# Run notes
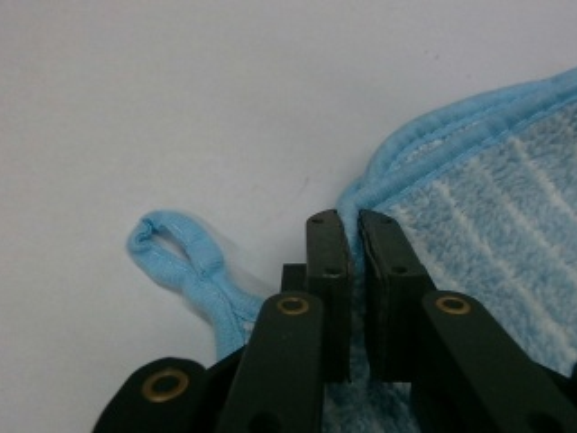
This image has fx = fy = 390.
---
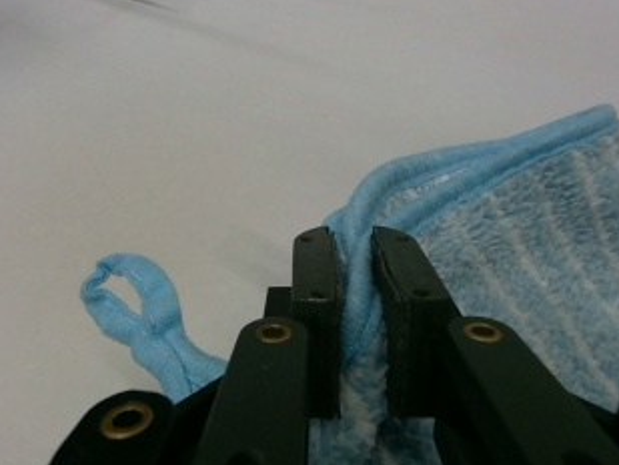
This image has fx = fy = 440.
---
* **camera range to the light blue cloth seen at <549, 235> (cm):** 14
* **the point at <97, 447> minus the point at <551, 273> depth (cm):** -9
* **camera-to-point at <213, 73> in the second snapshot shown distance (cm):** 27
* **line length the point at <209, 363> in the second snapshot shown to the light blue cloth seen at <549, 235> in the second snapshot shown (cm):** 13
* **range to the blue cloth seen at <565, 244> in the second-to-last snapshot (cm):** 10
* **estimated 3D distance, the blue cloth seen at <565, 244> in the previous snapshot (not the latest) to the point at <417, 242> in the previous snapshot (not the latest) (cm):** 4
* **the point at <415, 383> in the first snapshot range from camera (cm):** 8
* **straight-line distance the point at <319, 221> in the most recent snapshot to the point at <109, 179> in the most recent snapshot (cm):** 12
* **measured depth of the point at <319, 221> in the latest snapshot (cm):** 20
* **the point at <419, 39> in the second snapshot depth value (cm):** 25
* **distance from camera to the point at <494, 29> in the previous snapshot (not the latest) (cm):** 16
